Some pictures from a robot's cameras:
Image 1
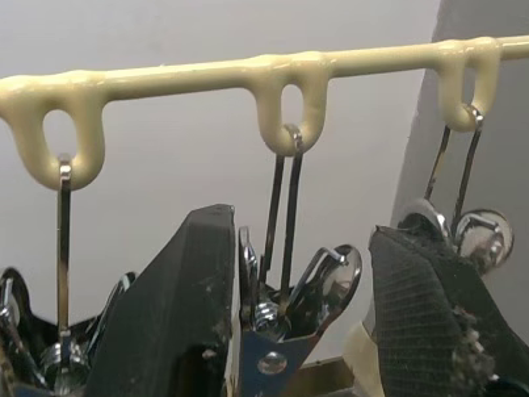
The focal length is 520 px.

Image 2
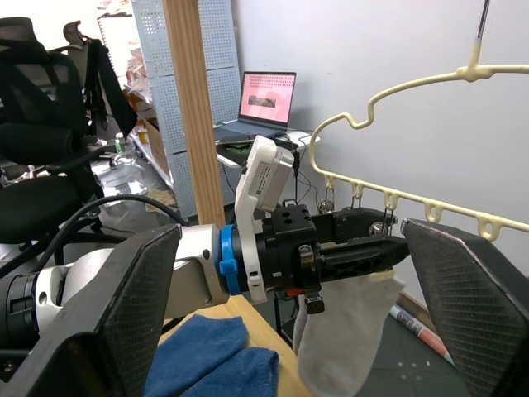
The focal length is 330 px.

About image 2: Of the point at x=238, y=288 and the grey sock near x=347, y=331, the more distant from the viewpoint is the grey sock near x=347, y=331.
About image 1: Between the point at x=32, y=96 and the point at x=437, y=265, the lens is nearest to the point at x=437, y=265.
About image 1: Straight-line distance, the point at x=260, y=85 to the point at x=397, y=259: 5 centimeters.
